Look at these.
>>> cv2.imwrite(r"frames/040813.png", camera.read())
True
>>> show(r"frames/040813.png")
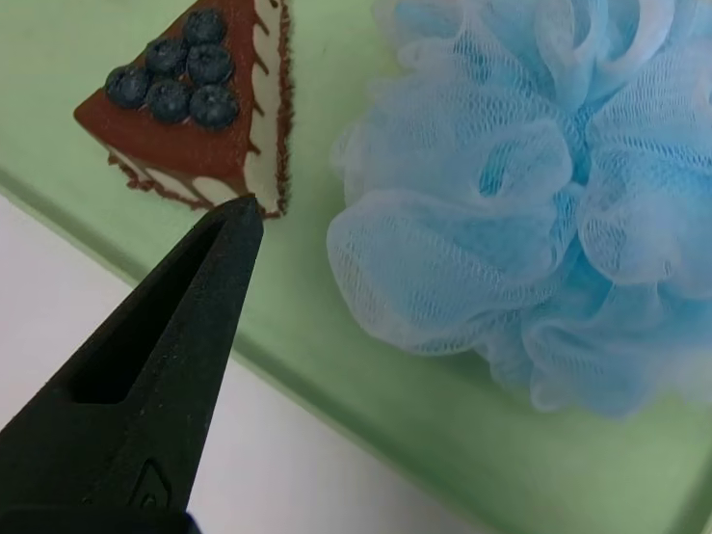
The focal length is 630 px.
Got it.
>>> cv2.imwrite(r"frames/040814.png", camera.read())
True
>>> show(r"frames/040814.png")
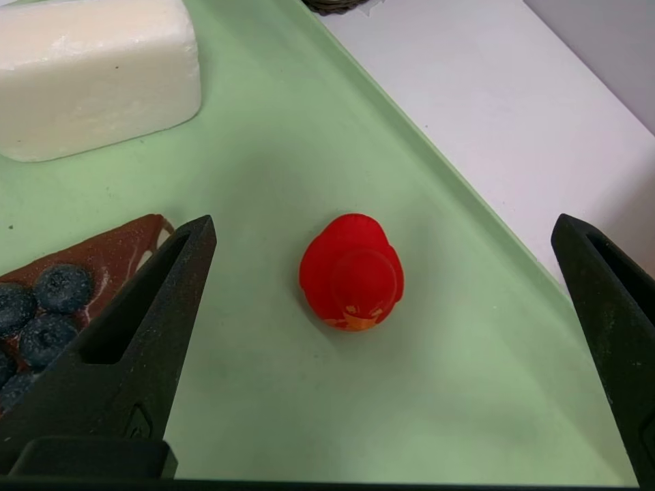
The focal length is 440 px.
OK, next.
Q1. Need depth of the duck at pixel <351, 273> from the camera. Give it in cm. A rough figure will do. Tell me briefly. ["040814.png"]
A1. Somewhere near 17 cm.

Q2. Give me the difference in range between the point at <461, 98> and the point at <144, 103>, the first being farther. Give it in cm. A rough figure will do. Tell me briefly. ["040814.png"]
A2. 8 cm behind.

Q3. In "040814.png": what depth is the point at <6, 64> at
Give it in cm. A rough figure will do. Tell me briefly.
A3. 15 cm from the camera.

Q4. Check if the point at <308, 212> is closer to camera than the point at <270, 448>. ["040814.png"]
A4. Nope

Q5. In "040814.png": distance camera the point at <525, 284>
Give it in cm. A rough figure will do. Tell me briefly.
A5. I'd say 23 cm.

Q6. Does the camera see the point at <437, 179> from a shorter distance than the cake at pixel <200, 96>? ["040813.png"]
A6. Yep

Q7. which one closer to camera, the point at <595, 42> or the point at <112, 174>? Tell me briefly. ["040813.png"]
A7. The point at <595, 42>, by the look of it.

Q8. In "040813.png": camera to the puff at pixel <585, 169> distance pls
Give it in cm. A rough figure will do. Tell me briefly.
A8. It's roughly 14 cm from the lens.

